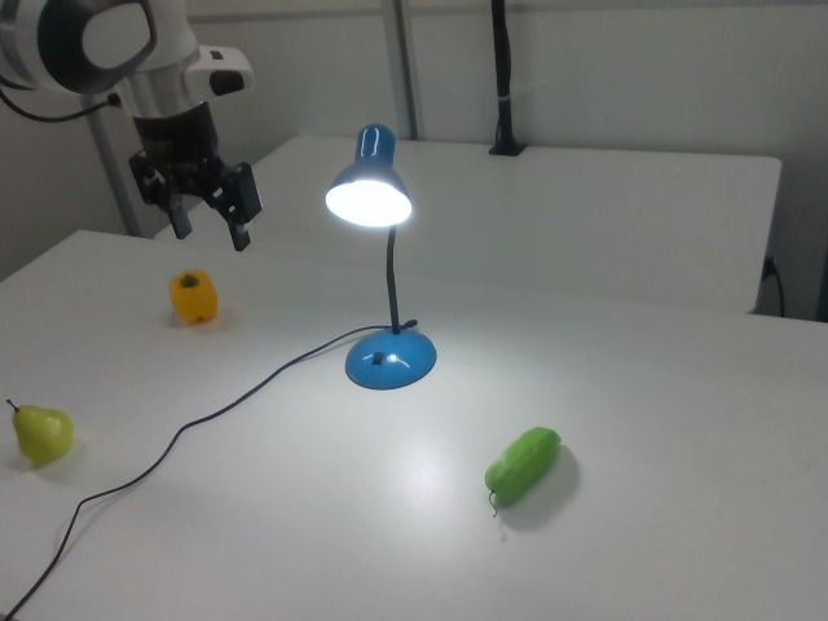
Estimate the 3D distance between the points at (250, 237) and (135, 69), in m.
0.220
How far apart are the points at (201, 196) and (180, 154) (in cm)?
5.8
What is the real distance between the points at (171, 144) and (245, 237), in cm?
13.3
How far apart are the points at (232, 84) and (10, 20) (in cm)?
20.4
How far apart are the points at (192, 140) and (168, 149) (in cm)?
2.5
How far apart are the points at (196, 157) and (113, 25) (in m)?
0.171
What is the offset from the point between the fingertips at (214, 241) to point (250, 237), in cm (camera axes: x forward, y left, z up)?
-2.5, -4.7, 0.2
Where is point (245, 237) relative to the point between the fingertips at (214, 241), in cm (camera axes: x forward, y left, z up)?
-3.4, -4.3, 0.1
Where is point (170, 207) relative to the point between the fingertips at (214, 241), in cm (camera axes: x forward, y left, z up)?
-2.5, 4.2, 3.5
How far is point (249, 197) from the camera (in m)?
0.825
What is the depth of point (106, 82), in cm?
66.0
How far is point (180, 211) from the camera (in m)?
0.892
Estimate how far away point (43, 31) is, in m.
0.611
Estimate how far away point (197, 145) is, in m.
0.788
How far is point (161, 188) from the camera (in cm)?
88.7
